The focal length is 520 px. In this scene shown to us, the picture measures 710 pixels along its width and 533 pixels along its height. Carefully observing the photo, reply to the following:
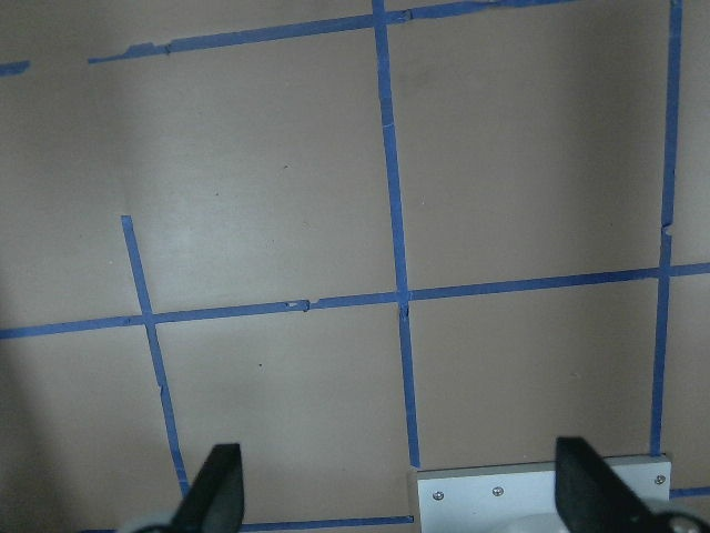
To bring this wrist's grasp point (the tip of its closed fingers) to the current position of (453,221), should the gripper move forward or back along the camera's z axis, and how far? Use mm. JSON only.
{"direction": "forward", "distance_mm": 302}

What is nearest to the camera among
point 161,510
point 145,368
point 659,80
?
point 659,80

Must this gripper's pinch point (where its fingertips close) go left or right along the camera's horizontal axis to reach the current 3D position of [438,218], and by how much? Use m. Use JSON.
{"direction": "right", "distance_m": 0.061}

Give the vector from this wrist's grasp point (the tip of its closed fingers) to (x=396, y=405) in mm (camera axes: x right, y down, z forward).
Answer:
(27, 81, 354)

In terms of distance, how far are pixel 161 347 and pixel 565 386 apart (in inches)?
15.60

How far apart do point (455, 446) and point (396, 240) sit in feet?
0.732

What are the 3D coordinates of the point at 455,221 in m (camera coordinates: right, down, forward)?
(0.088, -0.040, 0.462)

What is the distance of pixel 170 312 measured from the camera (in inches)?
19.55

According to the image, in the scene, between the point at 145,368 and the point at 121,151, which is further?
the point at 145,368

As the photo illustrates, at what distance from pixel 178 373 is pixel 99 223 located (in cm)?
16.2

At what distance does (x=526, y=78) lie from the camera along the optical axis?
428 mm

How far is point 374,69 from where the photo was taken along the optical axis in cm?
43.1

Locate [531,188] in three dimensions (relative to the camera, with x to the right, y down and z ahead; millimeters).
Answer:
(153, -69, 452)

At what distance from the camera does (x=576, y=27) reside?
0.416 m

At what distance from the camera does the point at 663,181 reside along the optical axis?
0.446 meters

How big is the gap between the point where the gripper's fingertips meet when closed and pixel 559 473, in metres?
0.048

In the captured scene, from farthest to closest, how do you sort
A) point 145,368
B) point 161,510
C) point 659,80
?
point 161,510, point 145,368, point 659,80

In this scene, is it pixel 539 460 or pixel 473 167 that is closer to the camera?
pixel 473 167

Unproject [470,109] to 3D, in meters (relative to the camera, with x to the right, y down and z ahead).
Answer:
(0.096, -0.133, 0.437)

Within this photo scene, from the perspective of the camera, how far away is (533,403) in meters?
0.507

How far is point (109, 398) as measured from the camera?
20.65 inches

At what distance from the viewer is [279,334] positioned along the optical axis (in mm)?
499

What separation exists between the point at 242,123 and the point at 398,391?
291 mm

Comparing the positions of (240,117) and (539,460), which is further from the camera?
(539,460)

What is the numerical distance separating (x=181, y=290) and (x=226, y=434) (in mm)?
159

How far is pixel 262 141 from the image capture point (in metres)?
0.450
